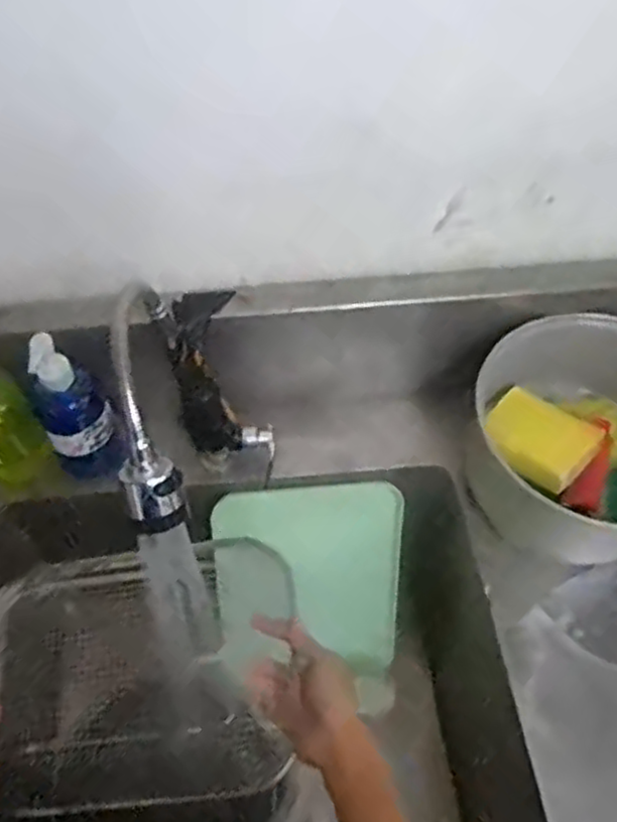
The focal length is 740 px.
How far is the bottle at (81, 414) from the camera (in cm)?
72.5
